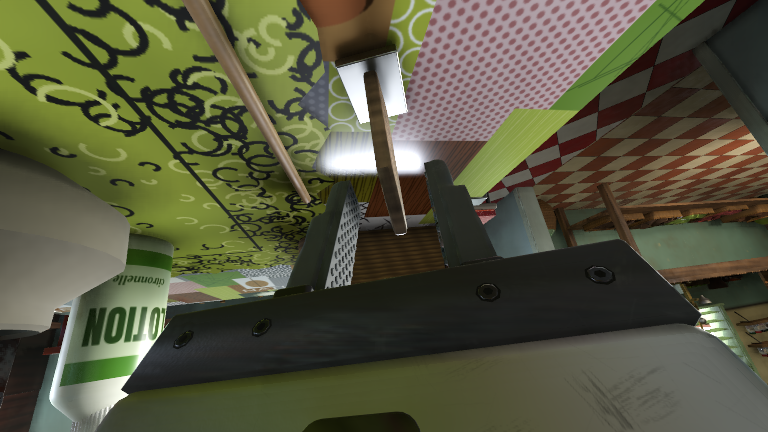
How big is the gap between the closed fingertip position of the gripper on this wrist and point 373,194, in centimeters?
17.5

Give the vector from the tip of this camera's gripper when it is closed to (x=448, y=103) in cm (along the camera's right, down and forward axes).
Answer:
(4.2, -6.5, 5.2)

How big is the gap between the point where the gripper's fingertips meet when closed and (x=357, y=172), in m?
0.131

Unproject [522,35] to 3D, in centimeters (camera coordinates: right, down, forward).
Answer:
(7.8, -10.2, 16.2)

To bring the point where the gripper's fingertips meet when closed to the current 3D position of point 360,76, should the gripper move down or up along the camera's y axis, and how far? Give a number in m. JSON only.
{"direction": "up", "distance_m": 0.065}

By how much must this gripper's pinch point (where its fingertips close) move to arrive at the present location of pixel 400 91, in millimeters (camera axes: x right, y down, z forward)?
(7, -63, 29)

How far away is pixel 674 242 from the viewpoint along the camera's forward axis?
10.446 feet

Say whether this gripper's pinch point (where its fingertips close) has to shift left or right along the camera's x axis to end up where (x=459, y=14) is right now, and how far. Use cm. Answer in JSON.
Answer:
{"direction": "right", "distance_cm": 3.5}

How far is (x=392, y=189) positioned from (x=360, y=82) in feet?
0.236

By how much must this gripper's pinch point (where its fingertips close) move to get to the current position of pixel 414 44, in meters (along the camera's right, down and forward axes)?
(0.013, -0.079, 0.006)

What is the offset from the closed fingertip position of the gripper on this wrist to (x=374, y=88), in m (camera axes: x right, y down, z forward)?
(-0.009, -0.054, 0.005)

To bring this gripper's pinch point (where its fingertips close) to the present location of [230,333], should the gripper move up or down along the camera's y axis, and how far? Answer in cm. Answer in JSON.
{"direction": "down", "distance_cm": 4.2}

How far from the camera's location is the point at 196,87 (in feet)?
0.533

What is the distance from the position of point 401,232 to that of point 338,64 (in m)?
0.099

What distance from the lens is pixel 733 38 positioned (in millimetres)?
1090

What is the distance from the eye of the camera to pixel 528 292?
2.18 inches

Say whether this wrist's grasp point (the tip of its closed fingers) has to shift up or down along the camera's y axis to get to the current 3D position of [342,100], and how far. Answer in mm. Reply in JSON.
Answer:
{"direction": "up", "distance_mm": 61}

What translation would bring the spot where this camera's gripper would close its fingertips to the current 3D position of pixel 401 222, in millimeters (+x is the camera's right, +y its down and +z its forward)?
(6, 19, 6)

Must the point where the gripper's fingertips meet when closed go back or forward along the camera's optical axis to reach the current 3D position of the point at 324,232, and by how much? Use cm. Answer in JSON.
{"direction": "back", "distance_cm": 3.9}
